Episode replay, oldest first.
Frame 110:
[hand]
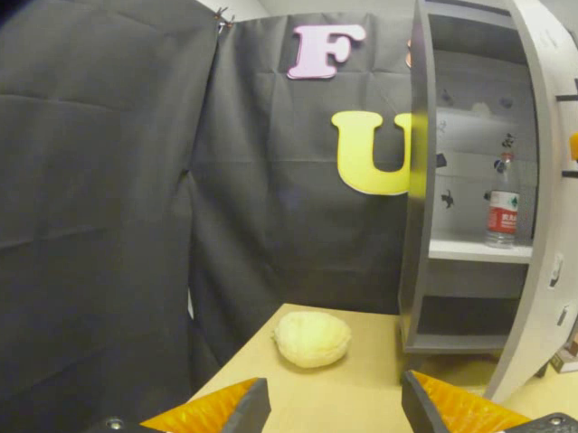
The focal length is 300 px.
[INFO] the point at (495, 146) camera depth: 500 mm
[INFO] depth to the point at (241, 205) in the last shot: 879 mm
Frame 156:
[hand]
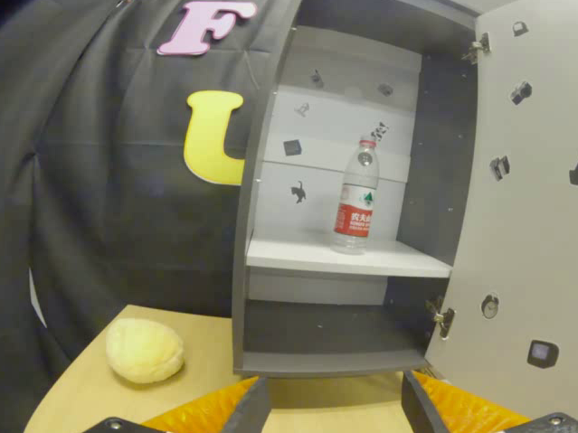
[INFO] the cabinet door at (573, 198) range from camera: 183 mm
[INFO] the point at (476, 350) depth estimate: 280 mm
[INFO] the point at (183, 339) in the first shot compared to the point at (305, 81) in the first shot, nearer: the point at (305, 81) in the first shot
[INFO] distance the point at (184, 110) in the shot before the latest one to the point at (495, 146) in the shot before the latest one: 945 mm
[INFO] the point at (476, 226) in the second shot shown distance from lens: 350 mm
